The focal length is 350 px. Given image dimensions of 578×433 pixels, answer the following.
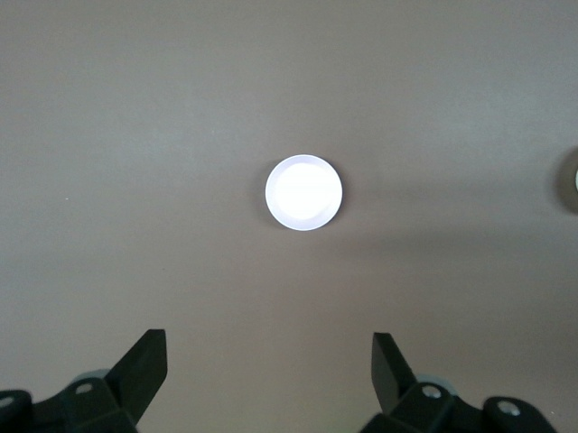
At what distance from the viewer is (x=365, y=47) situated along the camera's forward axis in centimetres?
55.4

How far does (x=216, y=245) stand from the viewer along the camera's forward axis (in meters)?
0.61

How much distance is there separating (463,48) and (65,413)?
0.65m

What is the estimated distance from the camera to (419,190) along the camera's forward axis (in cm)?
58.6

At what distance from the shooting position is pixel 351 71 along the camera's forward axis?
561 mm

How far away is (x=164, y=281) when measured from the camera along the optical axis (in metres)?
0.62

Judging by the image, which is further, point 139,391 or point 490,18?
point 490,18

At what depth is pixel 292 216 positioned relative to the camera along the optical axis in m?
0.59

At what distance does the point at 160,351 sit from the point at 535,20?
690 millimetres

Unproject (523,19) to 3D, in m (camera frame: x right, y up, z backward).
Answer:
(0.360, 0.313, -0.540)

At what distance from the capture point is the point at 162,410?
66.4cm

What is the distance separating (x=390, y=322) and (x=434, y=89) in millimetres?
401

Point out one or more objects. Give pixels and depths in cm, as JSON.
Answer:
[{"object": "white bowl", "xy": [303, 192], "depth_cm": 58.9}]

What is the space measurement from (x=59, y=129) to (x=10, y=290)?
1.021 feet

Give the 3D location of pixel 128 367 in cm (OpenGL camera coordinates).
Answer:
(-5.6, -5.0, -11.8)

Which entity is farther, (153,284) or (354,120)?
(153,284)

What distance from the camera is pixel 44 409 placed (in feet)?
0.34

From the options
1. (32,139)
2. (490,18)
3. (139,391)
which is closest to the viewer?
(139,391)
